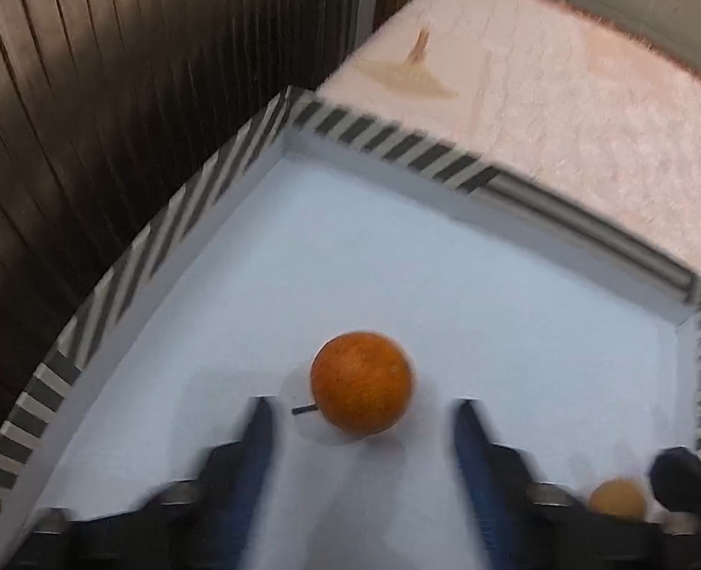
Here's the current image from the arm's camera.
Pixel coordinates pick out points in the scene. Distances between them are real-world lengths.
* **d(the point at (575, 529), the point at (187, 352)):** 14.0 cm
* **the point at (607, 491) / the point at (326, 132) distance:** 19.2 cm
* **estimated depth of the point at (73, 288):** 29.7 cm
